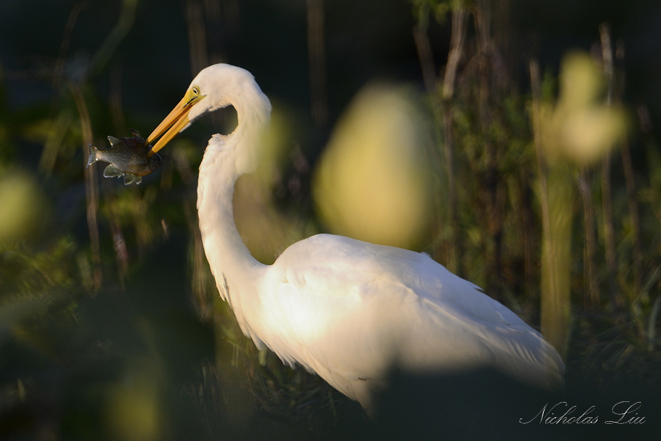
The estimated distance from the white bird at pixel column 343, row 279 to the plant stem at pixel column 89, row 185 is 46cm.
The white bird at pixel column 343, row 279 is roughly 24cm across.
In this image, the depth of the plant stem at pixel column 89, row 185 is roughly 123cm.
